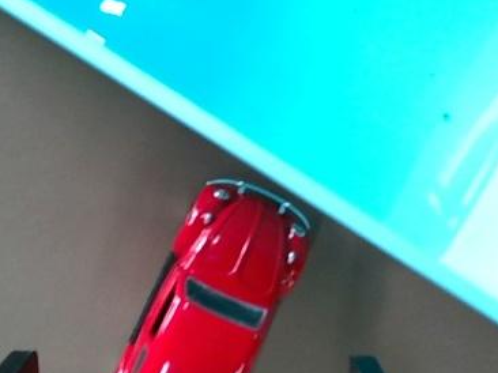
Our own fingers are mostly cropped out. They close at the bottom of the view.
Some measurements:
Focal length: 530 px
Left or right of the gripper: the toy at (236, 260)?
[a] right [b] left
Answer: [a]
